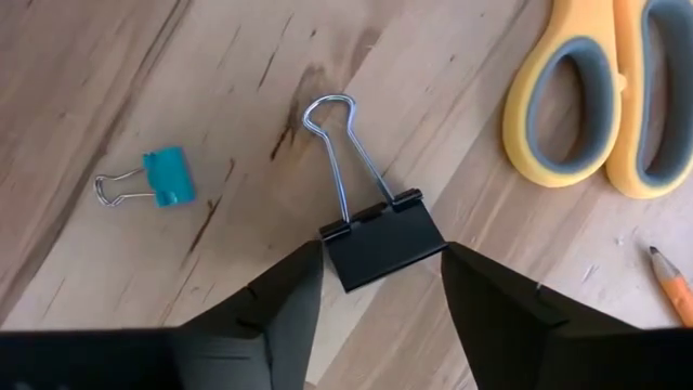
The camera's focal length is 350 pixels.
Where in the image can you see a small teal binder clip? (152,185)
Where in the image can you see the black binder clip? (386,248)
